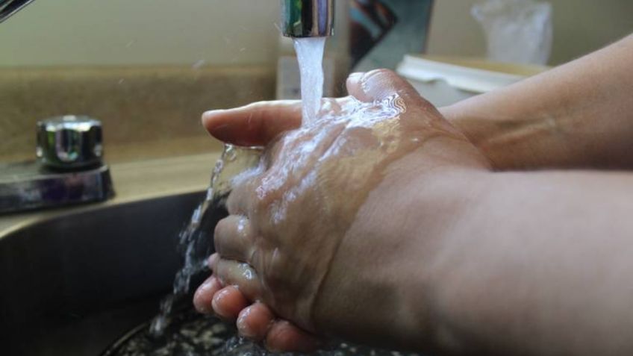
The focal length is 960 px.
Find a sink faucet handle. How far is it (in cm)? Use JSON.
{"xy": [69, 142], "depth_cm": 67.3}
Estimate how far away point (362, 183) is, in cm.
47.6
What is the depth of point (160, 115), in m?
0.835
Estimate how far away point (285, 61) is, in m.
0.873
